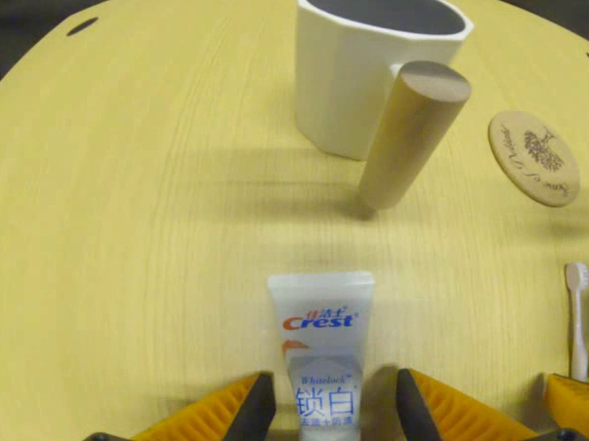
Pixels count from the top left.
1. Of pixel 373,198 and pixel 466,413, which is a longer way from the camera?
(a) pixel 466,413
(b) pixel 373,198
(b)
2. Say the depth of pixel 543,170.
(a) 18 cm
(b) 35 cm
(a)
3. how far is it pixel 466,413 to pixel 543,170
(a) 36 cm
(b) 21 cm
(b)
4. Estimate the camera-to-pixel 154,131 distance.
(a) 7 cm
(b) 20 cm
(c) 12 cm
(b)
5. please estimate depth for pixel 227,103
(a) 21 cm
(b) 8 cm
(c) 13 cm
(a)
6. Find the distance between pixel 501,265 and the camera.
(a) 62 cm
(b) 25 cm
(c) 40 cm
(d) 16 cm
(d)
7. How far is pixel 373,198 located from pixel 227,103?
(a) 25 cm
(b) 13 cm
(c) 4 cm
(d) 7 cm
(b)
